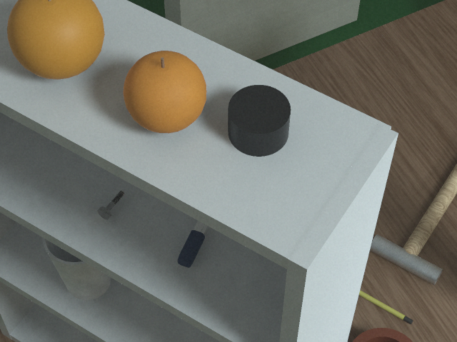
A straight line from the hammer seen at [420, 236] to pixel [156, 0] would be 1.66 m long.
The camera is separated from the bolt seen at [107, 209] by 0.99 m.
From the viewpoint of this photo, the hammer seen at [420, 236] is 1.46 m away.
The camera sees pixel [379, 336] at a depth of 1.34 m.
Of the plug seen at [193, 245] and the cap seen at [258, 120], the lower depth value goes to the cap.
